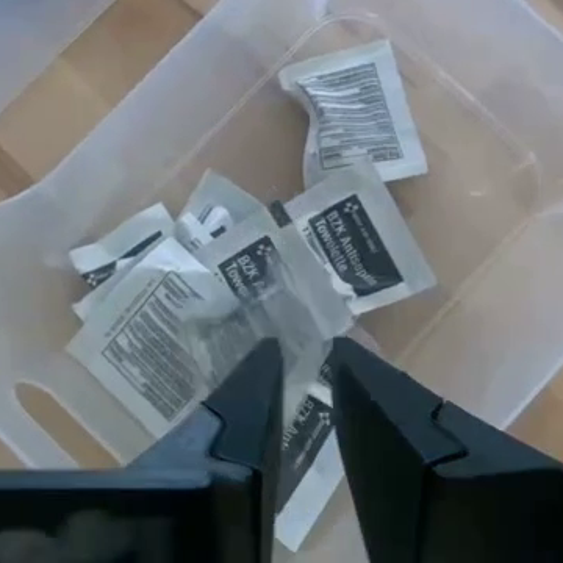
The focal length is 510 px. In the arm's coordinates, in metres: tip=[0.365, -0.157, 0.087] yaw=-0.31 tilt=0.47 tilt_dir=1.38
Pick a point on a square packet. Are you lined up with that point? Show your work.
Square packet: pixel (279, 305)
Going straight down, the gripper lands at: (311, 352)
Offset right in the picture ≈ -0.010 m
Offset up in the picture ≈ 0.016 m
Picture right, in the arm's axes = (cos(yaw), sin(yaw)) = (cos(-0.31), sin(-0.31)) = (0.952, -0.305)
Picture up, in the arm's axes = (-sin(yaw), cos(yaw)) = (0.305, 0.952)
Move = offset right * picture right + offset up * picture up = -0.010 * (0.952, -0.305) + 0.016 * (0.305, 0.952) = (-0.005, 0.018) m
New position = tip + move = (0.365, -0.157) + (-0.005, 0.018) = (0.360, -0.139) m
Length of the move = sqrt((-0.005)^2 + 0.018^2) = 0.019 m
Lined up (within 0.02 m)? 0.019 < 0.02, so yes
